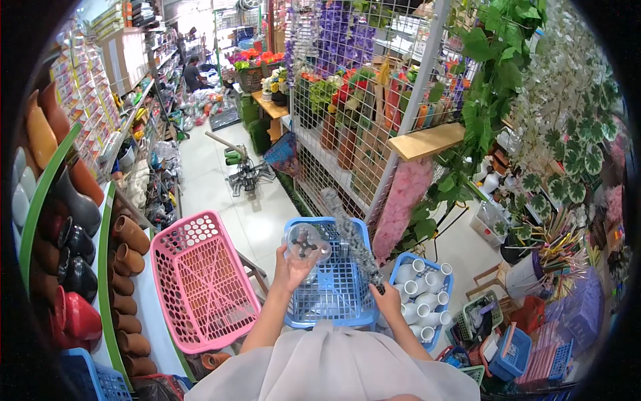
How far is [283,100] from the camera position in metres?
1.77

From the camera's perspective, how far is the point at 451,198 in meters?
0.74

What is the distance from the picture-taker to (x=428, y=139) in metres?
0.55

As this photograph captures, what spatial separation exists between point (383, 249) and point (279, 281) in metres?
0.60

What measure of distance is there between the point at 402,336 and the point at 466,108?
641mm

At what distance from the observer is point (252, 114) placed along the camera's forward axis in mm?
2270

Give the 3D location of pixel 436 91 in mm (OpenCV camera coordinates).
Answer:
(345, -331, 501)

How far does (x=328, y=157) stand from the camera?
1.11 meters

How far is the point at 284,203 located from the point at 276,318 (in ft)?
4.98

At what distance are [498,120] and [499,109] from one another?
5.2cm

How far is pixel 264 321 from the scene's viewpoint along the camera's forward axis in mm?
382

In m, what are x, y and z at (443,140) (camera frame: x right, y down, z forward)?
(0.378, -0.186, 0.554)

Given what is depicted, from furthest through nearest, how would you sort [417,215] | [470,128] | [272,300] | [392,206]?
1. [417,215]
2. [392,206]
3. [470,128]
4. [272,300]

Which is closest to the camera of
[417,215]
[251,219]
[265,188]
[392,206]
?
[392,206]

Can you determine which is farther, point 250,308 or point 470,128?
point 250,308

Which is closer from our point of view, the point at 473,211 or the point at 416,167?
the point at 416,167

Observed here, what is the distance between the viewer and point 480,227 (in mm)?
1689

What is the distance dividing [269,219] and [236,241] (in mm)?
351

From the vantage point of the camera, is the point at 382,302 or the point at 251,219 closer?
the point at 382,302

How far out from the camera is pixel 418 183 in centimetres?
67.4

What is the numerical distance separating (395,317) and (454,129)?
0.65 meters

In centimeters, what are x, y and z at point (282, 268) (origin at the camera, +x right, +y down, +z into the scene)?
(-9.8, 16.1, 44.6)

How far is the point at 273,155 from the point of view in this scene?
4.517 feet
